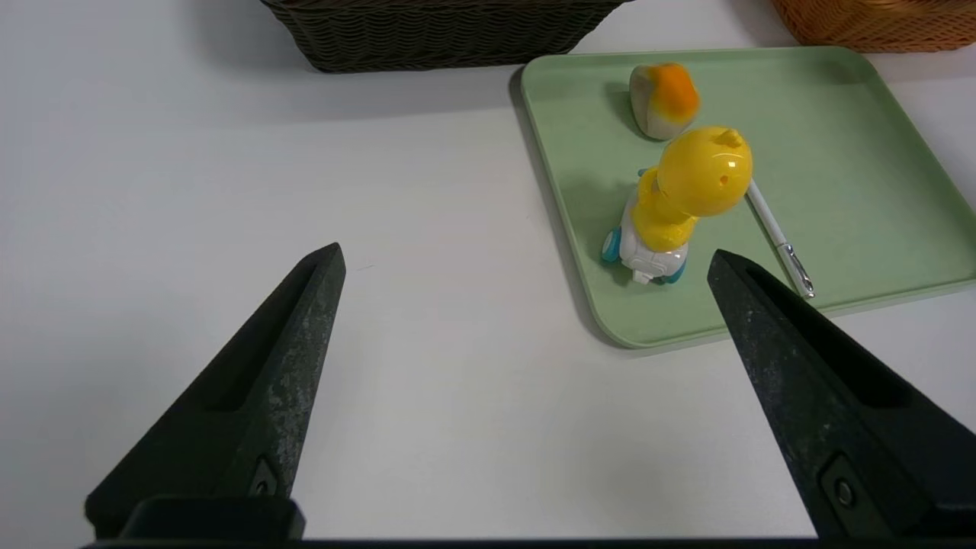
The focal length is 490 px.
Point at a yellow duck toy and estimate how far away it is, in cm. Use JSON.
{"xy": [696, 184], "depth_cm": 27.8}
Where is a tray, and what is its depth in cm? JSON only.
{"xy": [869, 207], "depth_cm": 42.9}
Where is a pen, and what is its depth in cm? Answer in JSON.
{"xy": [794, 265], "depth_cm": 38.0}
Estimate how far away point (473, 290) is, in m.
0.342
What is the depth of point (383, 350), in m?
0.316
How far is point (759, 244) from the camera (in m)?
0.393
